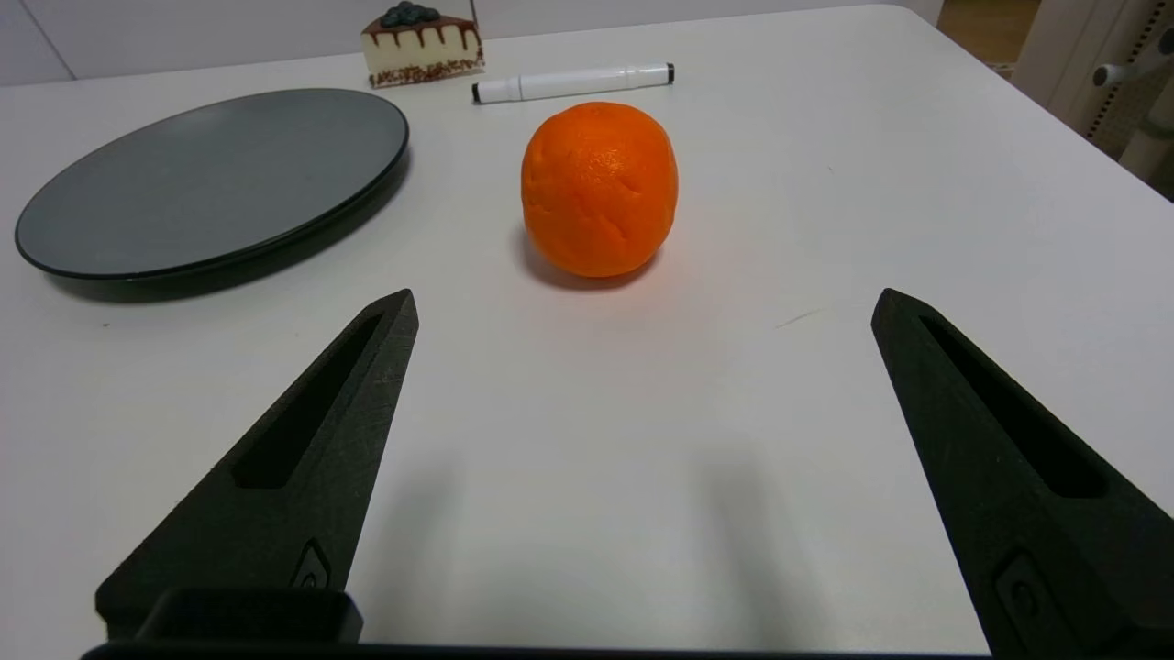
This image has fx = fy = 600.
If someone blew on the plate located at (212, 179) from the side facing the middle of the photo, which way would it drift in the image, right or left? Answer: left
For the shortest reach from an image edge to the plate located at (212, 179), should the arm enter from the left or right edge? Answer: left
